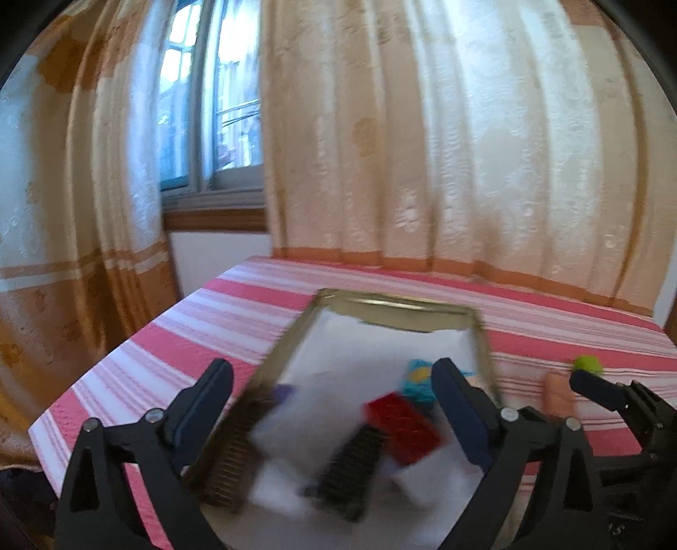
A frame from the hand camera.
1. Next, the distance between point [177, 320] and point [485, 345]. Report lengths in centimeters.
40.0 centimetres
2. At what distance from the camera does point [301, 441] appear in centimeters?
17.6 centimetres
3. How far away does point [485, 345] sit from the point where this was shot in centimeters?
21.9 centimetres
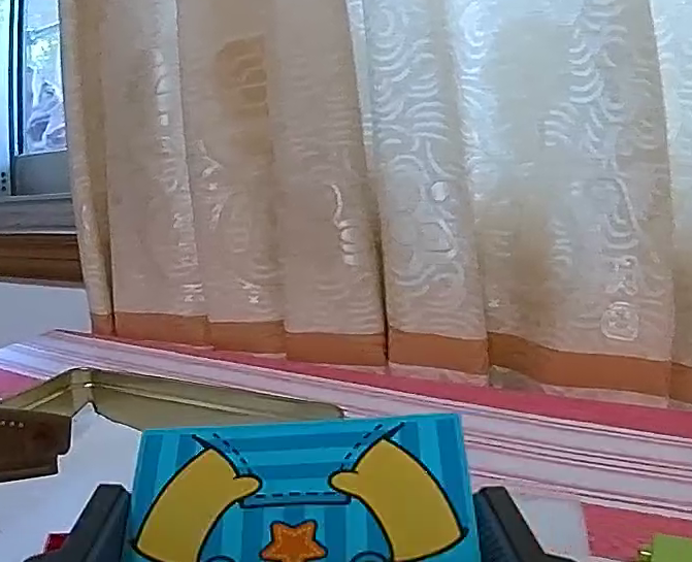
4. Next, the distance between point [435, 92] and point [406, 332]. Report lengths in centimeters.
20.0 centimetres
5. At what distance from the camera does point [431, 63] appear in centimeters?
46.6 centimetres
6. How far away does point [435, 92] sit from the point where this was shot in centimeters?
47.1 centimetres
